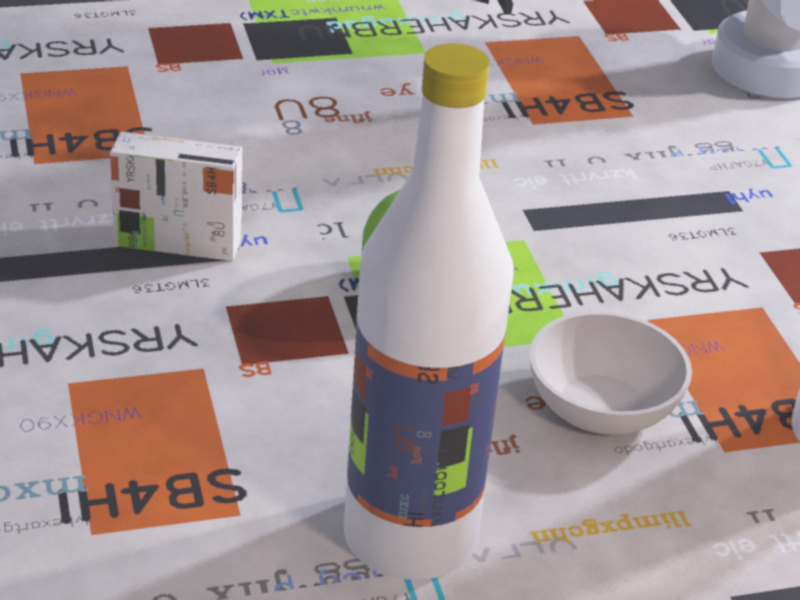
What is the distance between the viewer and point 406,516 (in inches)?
35.43

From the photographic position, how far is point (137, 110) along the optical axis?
1.29m

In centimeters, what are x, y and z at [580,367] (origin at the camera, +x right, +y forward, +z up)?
(11.3, 107.1, -4.2)

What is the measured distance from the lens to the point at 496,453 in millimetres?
1014

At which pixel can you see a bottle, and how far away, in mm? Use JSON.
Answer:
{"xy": [429, 342], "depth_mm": 828}

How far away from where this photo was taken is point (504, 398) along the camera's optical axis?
3.459ft

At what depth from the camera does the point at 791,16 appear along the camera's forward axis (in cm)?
132.5

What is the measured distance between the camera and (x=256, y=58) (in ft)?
4.49

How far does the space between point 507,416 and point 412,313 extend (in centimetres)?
23.8

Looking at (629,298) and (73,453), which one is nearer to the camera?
(73,453)

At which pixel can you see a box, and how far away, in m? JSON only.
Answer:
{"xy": [176, 195], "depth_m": 1.122}

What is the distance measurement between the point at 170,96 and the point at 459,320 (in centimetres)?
55.8

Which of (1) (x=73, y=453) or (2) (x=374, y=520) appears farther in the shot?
(1) (x=73, y=453)

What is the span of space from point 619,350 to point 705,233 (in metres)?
0.18

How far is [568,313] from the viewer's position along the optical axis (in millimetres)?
1127

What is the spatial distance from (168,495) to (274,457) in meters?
0.07

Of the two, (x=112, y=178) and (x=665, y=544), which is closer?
(x=665, y=544)

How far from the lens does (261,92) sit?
4.354 ft

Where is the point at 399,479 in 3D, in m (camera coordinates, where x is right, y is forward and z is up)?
(0.000, 0.885, -0.093)
